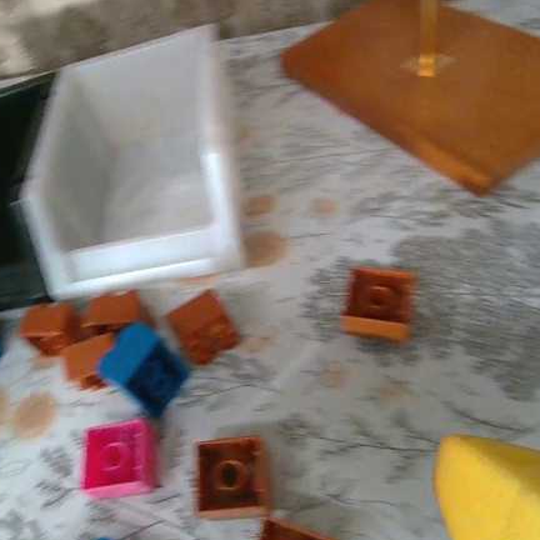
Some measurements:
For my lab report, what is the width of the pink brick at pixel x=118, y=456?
around 38 millimeters
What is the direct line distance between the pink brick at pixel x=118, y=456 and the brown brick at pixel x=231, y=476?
around 60 millimeters
